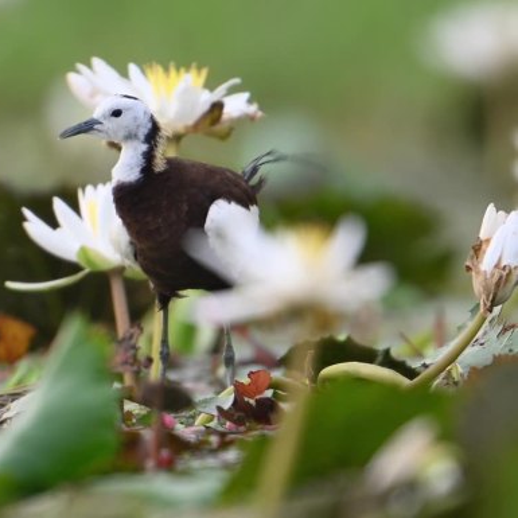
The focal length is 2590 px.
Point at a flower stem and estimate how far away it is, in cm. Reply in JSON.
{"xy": [121, 314], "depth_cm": 192.8}
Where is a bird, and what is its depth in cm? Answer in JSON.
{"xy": [167, 202], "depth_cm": 175.8}
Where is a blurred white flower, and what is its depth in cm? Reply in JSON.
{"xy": [283, 268], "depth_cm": 142.3}
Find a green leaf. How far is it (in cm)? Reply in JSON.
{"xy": [343, 431], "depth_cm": 146.0}
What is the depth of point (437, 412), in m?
1.46
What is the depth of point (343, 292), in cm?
142.7
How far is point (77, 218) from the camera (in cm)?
183.9
